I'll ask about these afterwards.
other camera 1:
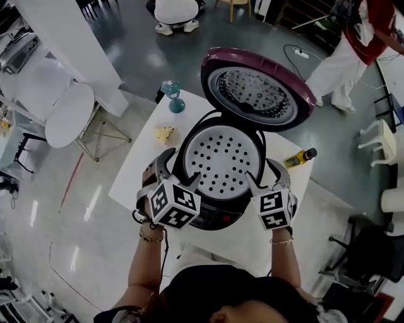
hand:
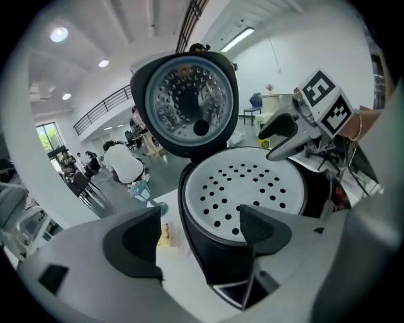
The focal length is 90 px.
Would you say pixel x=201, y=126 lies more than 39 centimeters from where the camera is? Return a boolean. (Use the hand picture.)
false
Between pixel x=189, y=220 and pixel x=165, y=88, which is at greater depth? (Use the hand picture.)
Pixel x=165, y=88 is the farther one.
